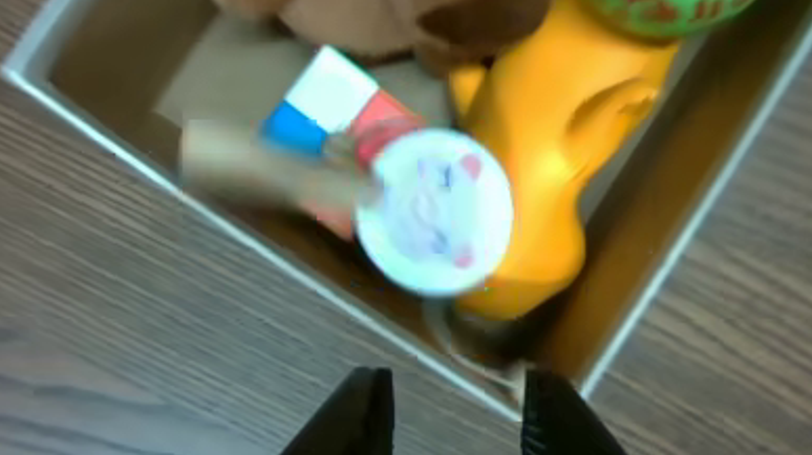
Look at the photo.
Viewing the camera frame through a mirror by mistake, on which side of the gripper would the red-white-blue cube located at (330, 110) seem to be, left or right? Right.
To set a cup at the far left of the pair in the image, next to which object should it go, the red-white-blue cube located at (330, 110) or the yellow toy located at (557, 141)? The red-white-blue cube.
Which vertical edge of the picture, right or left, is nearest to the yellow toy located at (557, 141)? Right.
